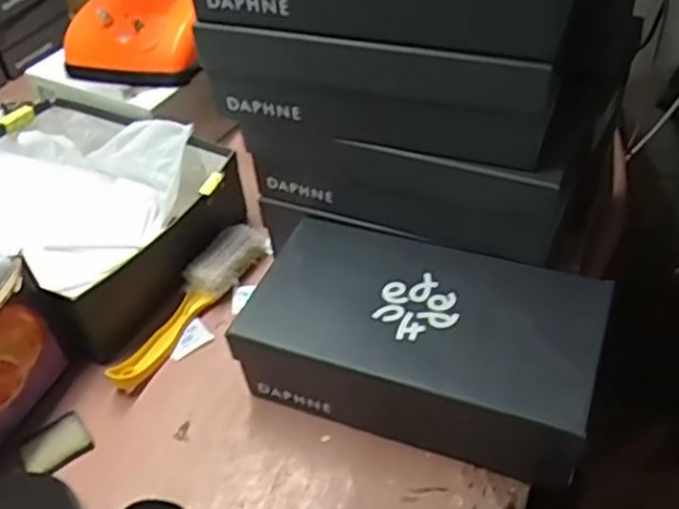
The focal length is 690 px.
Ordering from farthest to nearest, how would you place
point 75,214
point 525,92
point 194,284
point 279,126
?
point 75,214
point 194,284
point 279,126
point 525,92

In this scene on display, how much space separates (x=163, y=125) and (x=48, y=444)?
0.362 metres

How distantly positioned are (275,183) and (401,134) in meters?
0.159

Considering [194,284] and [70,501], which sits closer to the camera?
[70,501]

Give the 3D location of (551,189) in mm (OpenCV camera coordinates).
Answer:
(169, -52, 552)

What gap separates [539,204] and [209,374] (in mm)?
348

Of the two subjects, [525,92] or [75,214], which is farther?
[75,214]

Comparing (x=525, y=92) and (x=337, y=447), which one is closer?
(x=525, y=92)

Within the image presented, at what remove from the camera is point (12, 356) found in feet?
1.967

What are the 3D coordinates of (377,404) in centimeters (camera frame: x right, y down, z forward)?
(3.2, 12.5, 57.5)

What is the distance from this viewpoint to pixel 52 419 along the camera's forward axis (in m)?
0.636

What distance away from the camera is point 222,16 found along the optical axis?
0.564m

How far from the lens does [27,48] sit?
1103mm

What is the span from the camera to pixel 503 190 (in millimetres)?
570

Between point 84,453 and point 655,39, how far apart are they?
987 millimetres

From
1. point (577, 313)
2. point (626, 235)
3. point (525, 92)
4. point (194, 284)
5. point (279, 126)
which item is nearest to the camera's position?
point (525, 92)

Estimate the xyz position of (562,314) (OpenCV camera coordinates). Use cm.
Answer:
(18.3, 4.9, 56.7)

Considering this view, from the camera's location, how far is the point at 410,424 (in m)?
0.578

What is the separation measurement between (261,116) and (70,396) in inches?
12.51

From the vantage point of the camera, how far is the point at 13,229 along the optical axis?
2.581 feet

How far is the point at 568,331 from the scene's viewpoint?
556 mm

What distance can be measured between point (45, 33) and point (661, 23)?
960 mm

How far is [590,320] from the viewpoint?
55.6cm
